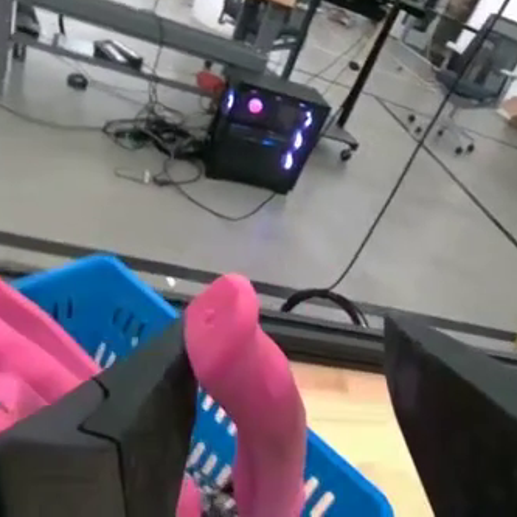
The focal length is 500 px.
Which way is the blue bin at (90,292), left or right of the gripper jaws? left
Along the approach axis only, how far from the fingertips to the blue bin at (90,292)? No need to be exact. 10 centimeters
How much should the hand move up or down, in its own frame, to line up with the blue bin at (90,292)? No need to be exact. down 4 centimeters
